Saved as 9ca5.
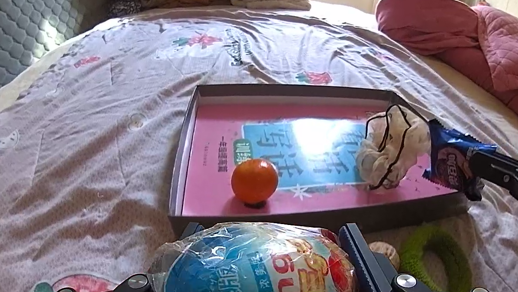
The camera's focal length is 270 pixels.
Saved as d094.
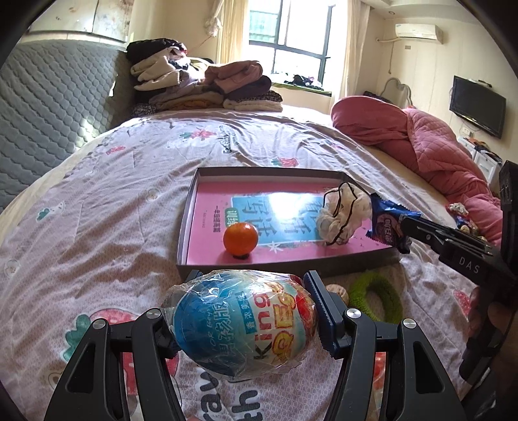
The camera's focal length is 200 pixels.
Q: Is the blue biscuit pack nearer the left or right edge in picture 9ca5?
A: Right.
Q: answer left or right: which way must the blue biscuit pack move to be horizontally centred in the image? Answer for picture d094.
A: Left.
